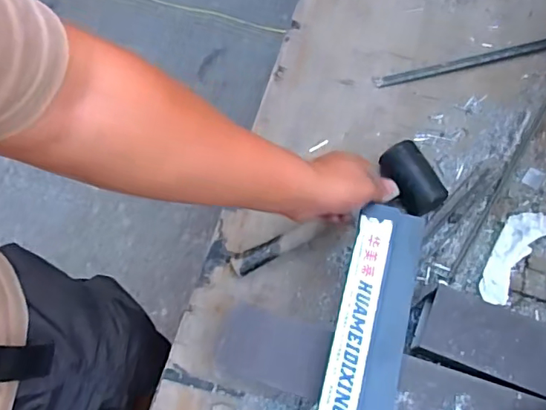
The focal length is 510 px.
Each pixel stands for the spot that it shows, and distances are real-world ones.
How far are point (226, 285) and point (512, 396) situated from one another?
367 millimetres

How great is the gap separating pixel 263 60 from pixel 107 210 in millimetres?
683

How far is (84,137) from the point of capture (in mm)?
354

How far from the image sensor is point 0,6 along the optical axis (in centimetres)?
27.9

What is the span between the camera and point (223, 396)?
0.632m

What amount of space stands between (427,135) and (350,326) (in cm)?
35.4

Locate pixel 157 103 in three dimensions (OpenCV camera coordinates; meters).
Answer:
(-0.085, -0.075, 0.382)

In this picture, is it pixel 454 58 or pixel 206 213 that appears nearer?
pixel 454 58

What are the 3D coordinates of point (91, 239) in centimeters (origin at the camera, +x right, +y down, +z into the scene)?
(-51.3, 9.9, 147.0)

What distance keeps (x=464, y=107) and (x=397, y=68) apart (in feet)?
0.395

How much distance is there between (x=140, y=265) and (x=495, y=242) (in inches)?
39.41

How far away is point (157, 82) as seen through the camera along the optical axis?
1.275ft

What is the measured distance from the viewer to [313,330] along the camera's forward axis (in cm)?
60.1

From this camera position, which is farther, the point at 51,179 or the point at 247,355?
the point at 51,179

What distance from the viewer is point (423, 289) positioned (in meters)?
0.668

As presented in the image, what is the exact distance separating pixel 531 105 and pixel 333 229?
0.372 meters

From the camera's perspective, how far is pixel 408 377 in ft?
1.835

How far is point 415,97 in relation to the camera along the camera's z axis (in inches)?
30.86

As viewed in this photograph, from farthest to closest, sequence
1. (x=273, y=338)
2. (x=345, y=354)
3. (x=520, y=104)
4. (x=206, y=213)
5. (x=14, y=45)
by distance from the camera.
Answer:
1. (x=206, y=213)
2. (x=520, y=104)
3. (x=273, y=338)
4. (x=345, y=354)
5. (x=14, y=45)

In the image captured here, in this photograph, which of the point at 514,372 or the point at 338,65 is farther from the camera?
the point at 338,65

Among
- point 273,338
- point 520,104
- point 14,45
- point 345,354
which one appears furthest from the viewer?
point 520,104

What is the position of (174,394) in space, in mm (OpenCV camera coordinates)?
(-121, 232, 632)

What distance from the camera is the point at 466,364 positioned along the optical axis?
577 mm
